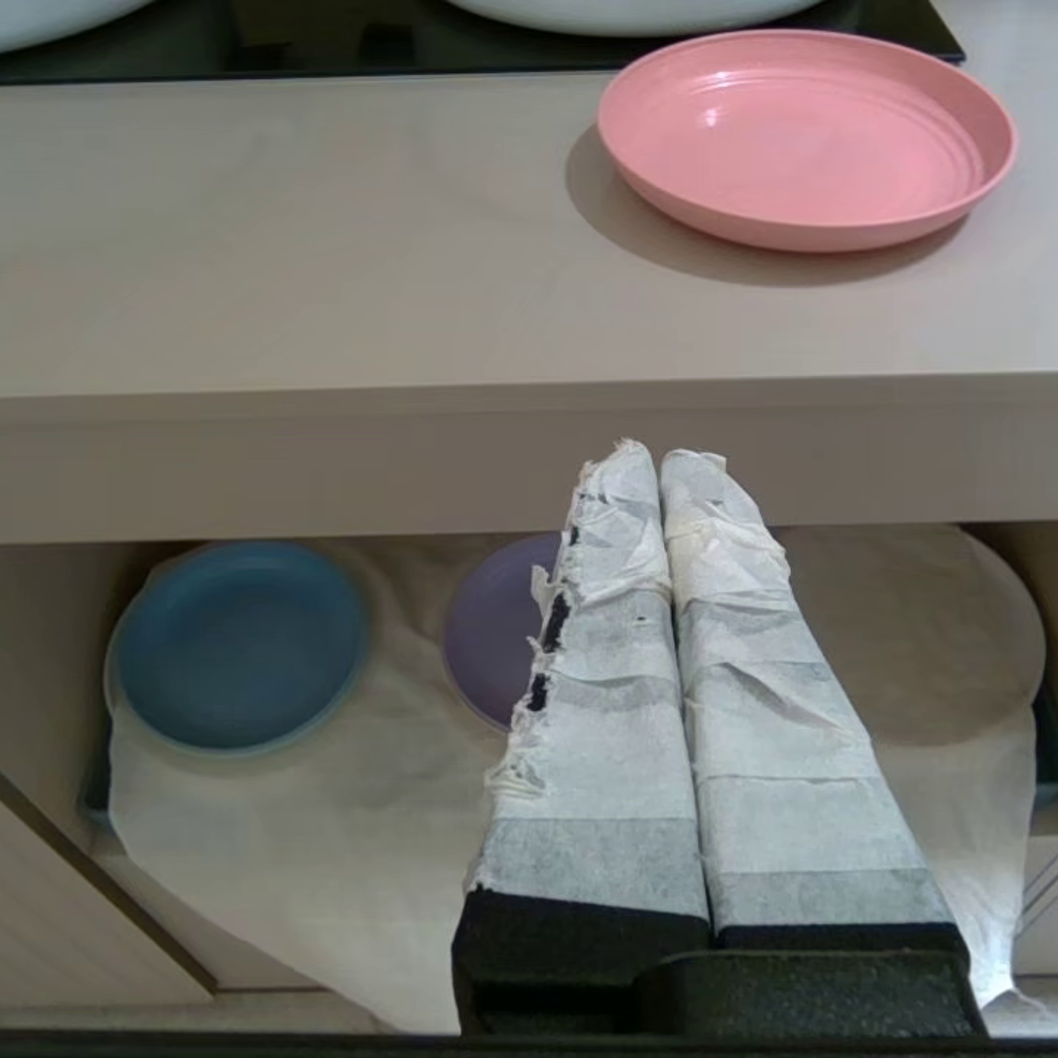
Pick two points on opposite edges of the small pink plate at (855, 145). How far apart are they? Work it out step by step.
Actual size ≈ 19.2 cm
Edge pixels: (595, 129), (1016, 155)
Apparent size = √((1016 − 595)² + (155 − 129)²) = 422 px
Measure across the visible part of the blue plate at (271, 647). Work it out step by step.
Actual size ≈ 20.0 cm
Edge pixels: (109, 647), (369, 647)
Apparent size = 369 − 109 = 260 px
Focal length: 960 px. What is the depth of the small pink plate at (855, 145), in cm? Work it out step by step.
Depth = focal length × actual size / apparent size = 960 × 19.2 / 422 = 43.7 cm
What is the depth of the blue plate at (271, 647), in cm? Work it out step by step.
Depth = focal length × actual size / apparent size = 960 × 20.0 / 260 = 73.8 cm
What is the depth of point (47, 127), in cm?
50.7
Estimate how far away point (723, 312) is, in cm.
39.6
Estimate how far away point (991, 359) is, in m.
0.374
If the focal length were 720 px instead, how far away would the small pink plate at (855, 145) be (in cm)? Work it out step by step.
Depth = focal length × actual size / apparent size = 720 × 19.2 / 422 = 32.8 cm
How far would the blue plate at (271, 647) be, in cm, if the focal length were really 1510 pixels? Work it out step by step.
Depth = focal length × actual size / apparent size = 1510 × 20.0 / 260 = 116.2 cm
